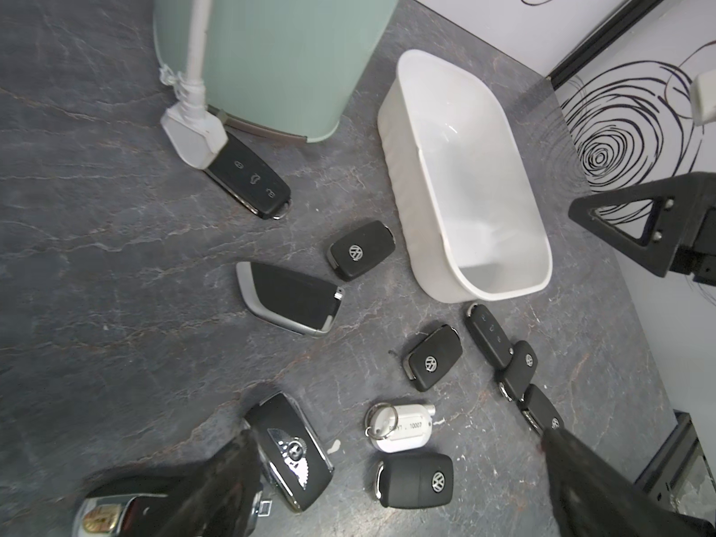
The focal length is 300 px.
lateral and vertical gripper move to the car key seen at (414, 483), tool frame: Right 1.0cm, down 14.5cm.
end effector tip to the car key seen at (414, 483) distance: 16.1cm.
